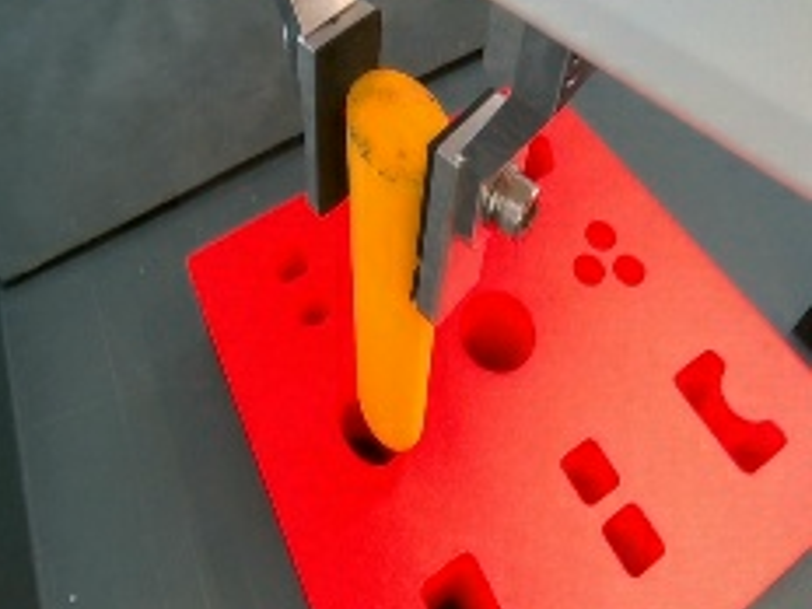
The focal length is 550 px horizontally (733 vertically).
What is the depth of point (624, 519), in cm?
22.3
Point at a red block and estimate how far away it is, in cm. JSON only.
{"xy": [610, 467], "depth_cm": 22.6}
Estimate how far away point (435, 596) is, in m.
0.230
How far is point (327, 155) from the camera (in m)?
0.150
